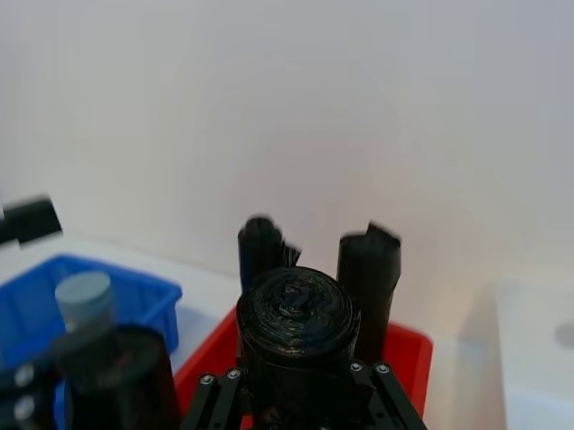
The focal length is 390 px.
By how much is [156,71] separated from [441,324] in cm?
43.8

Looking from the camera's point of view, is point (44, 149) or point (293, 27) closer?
point (293, 27)

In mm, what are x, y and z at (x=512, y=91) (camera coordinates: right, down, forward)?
(187, -102, 320)

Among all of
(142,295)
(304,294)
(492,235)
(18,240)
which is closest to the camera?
(304,294)

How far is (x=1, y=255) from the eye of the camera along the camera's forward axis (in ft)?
1.887

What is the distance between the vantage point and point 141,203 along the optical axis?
1.795ft

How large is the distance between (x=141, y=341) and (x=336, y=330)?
12.1 cm

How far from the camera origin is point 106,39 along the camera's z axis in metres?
0.460

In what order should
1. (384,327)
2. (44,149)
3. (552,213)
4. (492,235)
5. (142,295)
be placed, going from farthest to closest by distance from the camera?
(44,149), (142,295), (492,235), (552,213), (384,327)

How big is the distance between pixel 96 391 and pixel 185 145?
348 millimetres

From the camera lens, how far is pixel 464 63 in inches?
12.81

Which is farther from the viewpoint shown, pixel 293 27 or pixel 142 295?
pixel 142 295

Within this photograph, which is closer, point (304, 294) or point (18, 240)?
point (304, 294)

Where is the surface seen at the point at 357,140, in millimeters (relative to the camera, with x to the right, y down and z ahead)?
(70, -74, 388)

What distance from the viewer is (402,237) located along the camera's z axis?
411mm

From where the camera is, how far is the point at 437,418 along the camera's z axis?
1.124 feet

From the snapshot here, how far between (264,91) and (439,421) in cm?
35.7

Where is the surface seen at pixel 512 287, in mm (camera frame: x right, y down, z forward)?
(195, 62, 334)

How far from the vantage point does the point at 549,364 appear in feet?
1.146

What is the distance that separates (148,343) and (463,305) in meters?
0.341

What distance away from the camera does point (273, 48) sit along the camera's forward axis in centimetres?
38.5

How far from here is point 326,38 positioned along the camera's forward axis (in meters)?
0.361

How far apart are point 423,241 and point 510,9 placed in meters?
0.216
